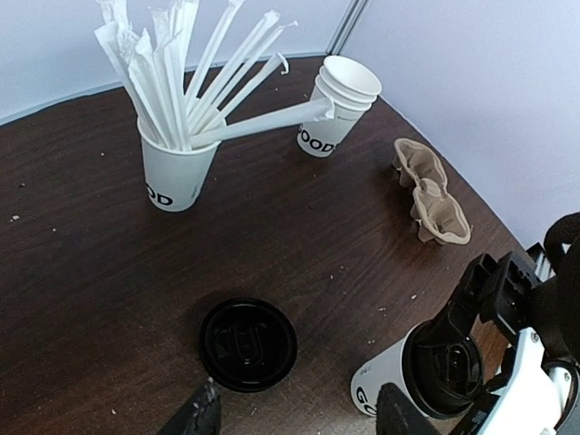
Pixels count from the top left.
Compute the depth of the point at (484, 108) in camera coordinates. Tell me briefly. 62.2 cm or so.
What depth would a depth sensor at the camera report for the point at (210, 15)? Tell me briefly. The camera is 51.3 cm from the point at (210, 15).
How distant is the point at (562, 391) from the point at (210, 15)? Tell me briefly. It comes to 66.4 cm.
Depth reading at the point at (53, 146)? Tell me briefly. It's roughly 36.4 cm from the lens.
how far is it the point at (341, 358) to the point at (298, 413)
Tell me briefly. approx 7.9 cm
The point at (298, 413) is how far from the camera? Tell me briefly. It's about 29.2 cm away.
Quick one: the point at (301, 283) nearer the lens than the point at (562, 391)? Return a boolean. False
